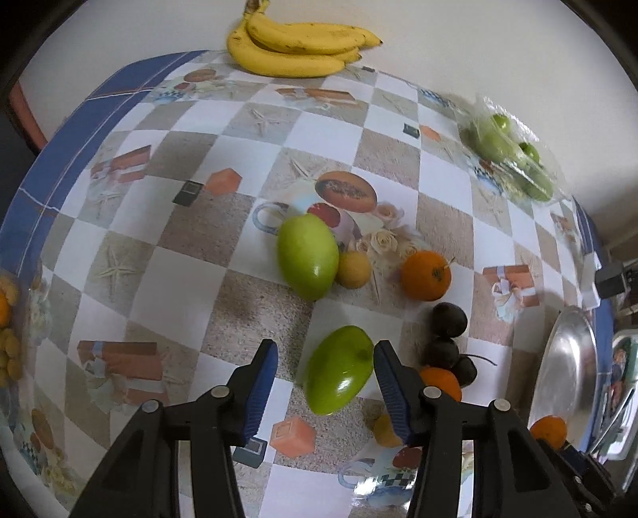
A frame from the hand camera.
- excess range of point 512,216 relative to point 150,232: 6.7 cm
- straight-line distance point 468,139 to the green mango located at 339,370: 34.3 cm
- depth at the small yellow fruit located at 353,269: 15.6 cm
- the green mango located at 339,370 depth value: 12.5 cm
- depth reading for point 217,408: 6.3 cm
- point 131,255 camera distance: 15.2 cm
- 3D distance between the small yellow fruit located at 353,269 and point 512,216: 23.6 cm
